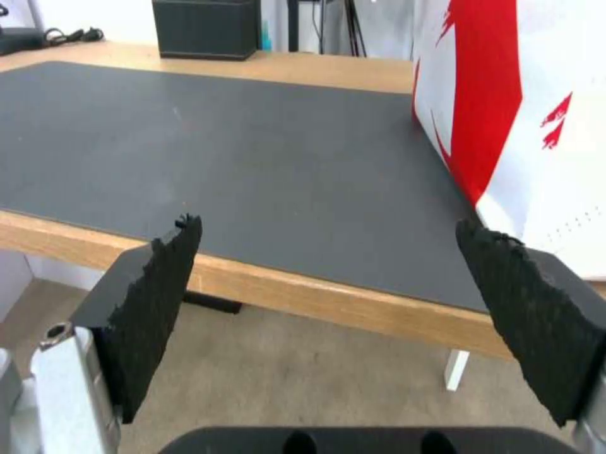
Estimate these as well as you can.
So how far away from us is the point at (44, 117) in this picture? A rough figure will do. 426 mm
camera to the point at (483, 381) distance pls
A rough figure will do. 1129 mm
The point at (132, 232) — depth? A rough figure will do. 266 mm
